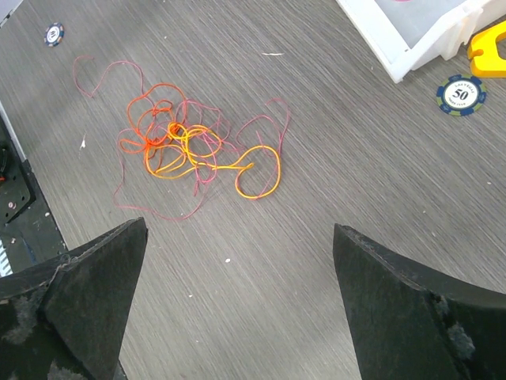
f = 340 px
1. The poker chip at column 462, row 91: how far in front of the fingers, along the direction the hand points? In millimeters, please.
190 mm forward.
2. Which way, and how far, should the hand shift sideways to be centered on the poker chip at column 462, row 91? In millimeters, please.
It comes to 205 mm to the right.
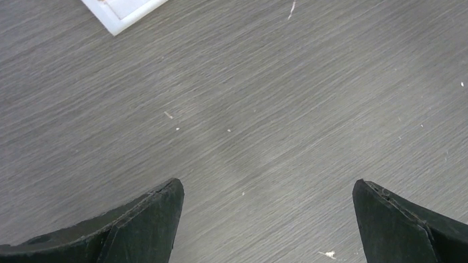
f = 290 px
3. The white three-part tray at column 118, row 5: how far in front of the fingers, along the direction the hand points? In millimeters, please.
198 mm forward.
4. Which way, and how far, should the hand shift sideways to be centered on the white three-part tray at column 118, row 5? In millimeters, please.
It comes to 148 mm to the left.
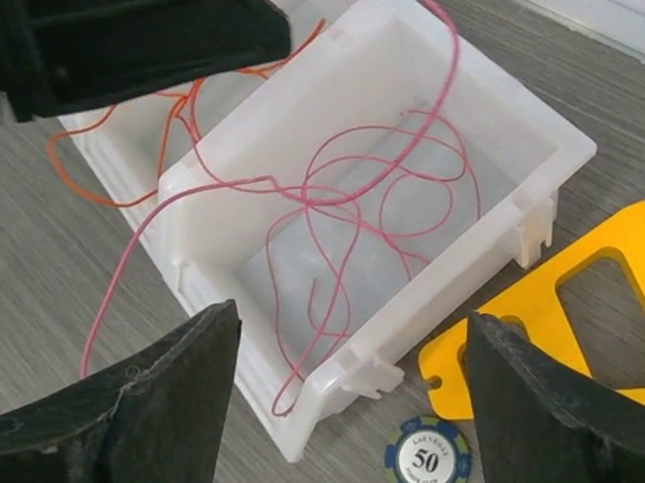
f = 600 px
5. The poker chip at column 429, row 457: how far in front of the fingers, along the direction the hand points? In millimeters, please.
23 mm forward.
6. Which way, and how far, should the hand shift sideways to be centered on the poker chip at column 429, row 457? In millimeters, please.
It comes to 35 mm to the right.
